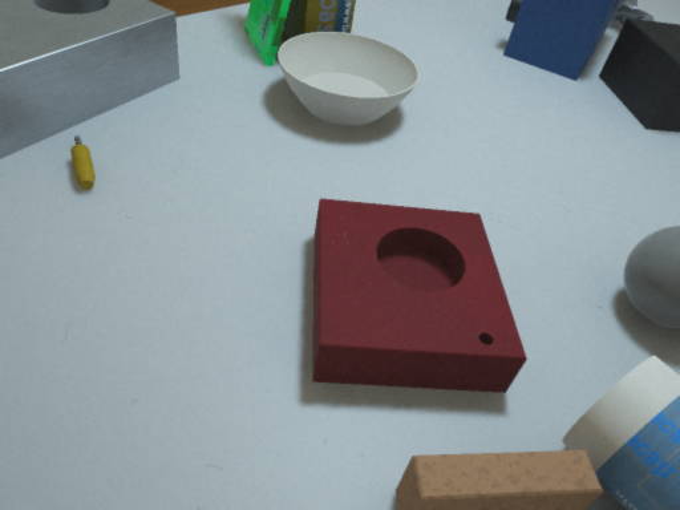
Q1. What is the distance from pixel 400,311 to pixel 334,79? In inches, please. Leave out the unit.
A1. 9.3

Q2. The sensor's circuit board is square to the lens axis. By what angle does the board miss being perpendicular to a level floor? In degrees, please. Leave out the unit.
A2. 43

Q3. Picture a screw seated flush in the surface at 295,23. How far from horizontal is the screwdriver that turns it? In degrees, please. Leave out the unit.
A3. 0

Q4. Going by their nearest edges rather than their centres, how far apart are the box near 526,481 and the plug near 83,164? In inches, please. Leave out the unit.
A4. 8.4

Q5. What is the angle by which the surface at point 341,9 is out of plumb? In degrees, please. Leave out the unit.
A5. 0

